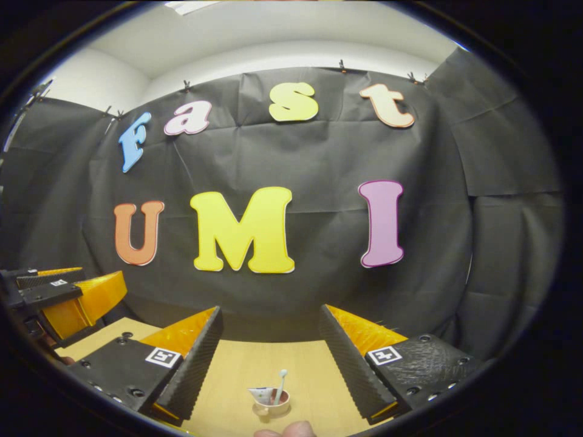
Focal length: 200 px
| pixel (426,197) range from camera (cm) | 59.5 |
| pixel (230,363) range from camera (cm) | 46.6 |
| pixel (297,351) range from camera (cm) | 58.5 |
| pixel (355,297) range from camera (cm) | 61.2 |
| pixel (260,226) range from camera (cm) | 60.4 |
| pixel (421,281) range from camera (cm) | 59.2 |
